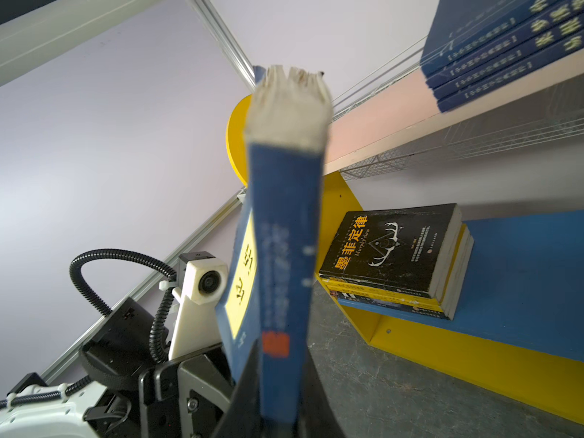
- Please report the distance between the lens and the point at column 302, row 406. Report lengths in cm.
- approx. 6.3 cm
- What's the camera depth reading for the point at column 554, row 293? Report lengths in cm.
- approx. 30.5 cm
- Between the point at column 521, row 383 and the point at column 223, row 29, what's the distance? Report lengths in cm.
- approx. 99.9 cm
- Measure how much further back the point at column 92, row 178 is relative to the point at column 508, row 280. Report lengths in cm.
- approx. 25.5 cm
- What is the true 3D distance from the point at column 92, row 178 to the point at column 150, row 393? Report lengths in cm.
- approx. 62.8 cm
